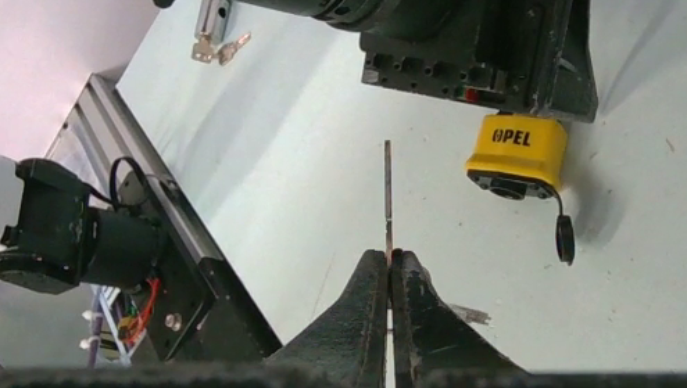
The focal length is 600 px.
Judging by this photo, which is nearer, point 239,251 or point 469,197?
point 469,197

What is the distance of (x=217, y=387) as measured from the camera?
0.035 m

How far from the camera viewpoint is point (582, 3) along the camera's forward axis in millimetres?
251

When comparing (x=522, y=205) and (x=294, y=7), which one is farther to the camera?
(x=522, y=205)

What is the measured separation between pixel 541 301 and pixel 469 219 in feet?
0.212

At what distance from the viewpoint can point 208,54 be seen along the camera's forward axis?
1.838 ft

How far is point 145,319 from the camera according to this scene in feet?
1.691

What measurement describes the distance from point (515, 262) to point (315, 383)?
0.967 feet

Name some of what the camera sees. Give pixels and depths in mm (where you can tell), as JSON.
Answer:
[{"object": "key", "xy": [386, 207]}, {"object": "small black cap", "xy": [565, 240], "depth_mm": 284}]

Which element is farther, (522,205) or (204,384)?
(522,205)

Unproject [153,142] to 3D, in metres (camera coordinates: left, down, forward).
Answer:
(0.186, -0.051, 0.607)

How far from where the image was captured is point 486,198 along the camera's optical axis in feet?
1.102

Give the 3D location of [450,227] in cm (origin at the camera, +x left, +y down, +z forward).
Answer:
(-6.3, 2.0, 34.8)

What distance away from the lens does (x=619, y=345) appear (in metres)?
0.267

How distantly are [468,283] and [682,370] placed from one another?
0.381ft

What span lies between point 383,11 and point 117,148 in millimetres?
496

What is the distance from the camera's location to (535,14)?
23.0cm

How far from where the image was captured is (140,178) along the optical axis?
1.844 ft
